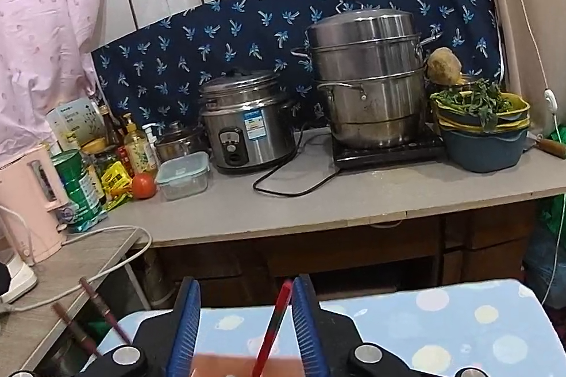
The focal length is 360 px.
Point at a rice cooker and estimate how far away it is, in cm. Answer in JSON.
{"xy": [244, 108], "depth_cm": 91.5}
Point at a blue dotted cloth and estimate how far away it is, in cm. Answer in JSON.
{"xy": [493, 326], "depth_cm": 35.6}
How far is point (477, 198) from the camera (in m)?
0.59
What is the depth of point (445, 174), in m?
0.71
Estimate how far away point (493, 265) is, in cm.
75.6
